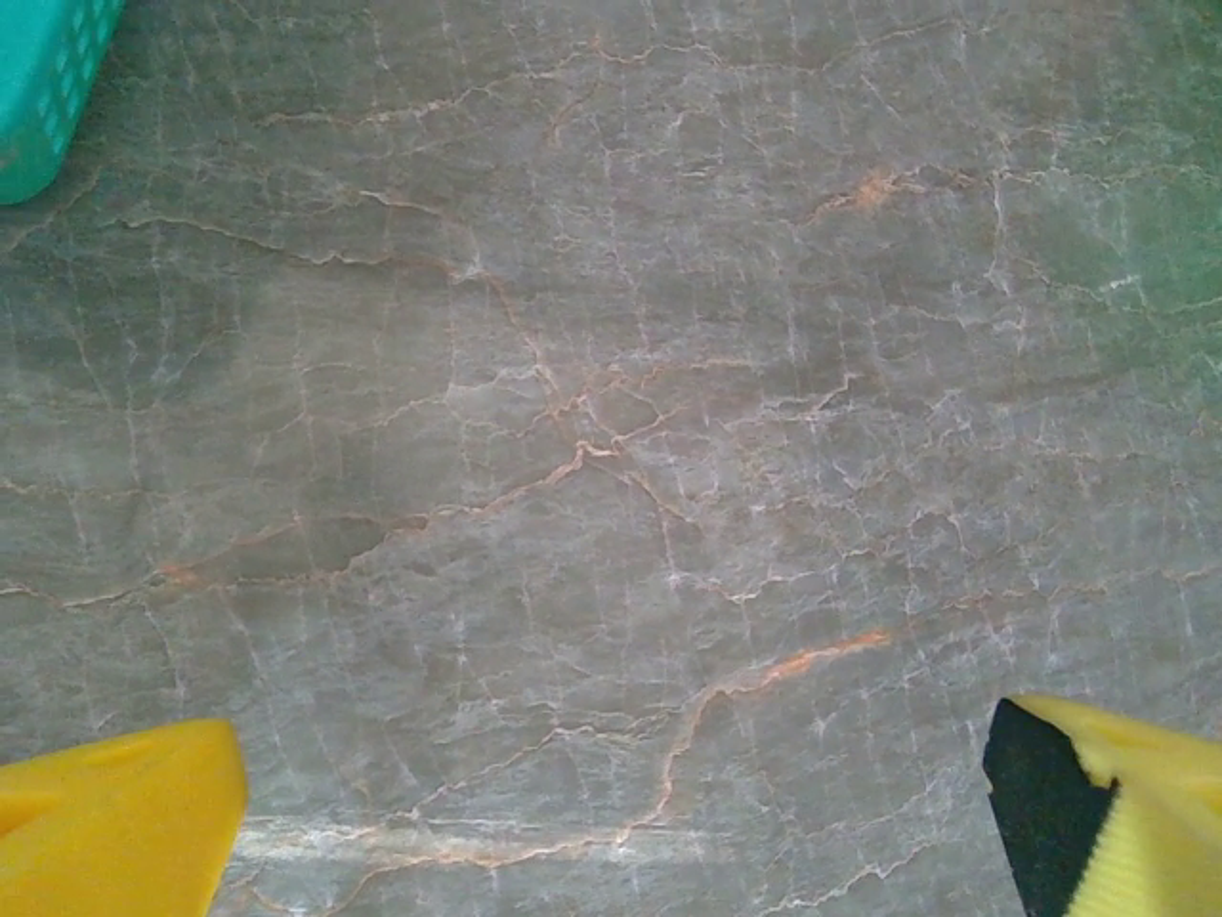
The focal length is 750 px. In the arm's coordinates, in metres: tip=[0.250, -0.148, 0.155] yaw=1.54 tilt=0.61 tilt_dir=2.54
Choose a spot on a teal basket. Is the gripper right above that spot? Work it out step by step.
Teal basket: at (62, 85)
Where the gripper would land: (448, 600)
Gap right in the image ≈ -0.094 m
Gap up in the image ≈ 0.128 m
Image right, in the arm's axes = (cos(yaw), sin(yaw)) = (cos(1.54), sin(1.54)) = (0.031, 1.000)
Image up, in the arm's axes = (-sin(yaw), cos(yaw)) = (-1.000, 0.031)
Move = gap right · image right + gap up · image up = -0.094 · (0.031, 1.000) + 0.128 · (-1.000, 0.031) = (-0.131, -0.090) m
Goal = tip + move = (0.250, -0.148) + (-0.131, -0.090) = (0.119, -0.238) m
Length of the move = √((-0.131)² + (-0.090)²) = 0.159 m
Lined up (within 0.02 m)? 0.159 ≥ 0.02, so no
